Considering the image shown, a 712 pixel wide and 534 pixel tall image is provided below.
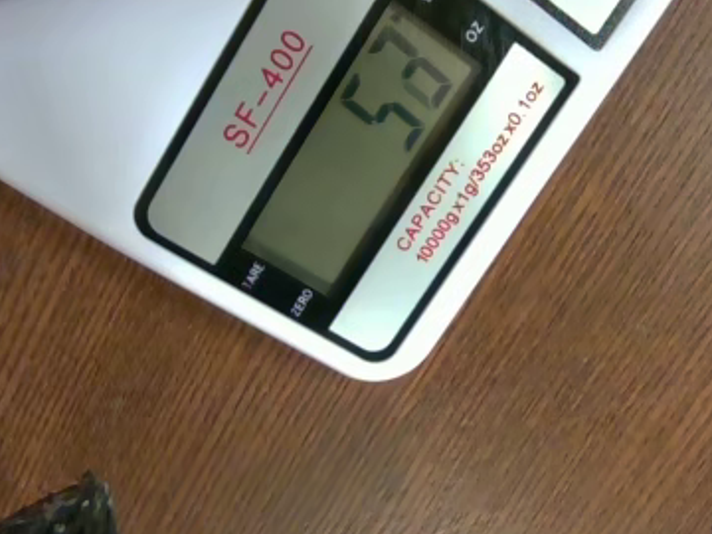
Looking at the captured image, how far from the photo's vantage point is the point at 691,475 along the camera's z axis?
0.479ft

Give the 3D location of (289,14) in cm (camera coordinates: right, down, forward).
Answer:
(-1.1, -4.3, 11.5)

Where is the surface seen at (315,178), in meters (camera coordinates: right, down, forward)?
(-0.007, -0.016, 0.121)

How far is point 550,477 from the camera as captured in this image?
0.487 ft

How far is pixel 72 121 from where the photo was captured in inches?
4.68

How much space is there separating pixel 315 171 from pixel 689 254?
0.278ft

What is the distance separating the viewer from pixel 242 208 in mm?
122

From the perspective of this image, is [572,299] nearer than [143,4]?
No

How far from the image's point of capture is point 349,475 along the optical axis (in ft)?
0.50

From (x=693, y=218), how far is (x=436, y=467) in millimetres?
82

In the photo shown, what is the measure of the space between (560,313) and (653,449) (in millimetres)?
42

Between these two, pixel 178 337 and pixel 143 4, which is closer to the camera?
pixel 143 4

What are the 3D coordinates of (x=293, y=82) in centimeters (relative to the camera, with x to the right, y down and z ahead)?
(-1.1, -3.3, 11.7)

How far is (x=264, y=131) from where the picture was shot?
119 millimetres

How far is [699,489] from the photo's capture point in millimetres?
146

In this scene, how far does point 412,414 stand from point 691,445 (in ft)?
0.22

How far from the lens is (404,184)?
0.12m

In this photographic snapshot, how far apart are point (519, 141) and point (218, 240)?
0.06 m

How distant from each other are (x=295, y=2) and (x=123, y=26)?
29 mm

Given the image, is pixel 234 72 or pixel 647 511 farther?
pixel 647 511

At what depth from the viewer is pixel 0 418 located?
15.6cm
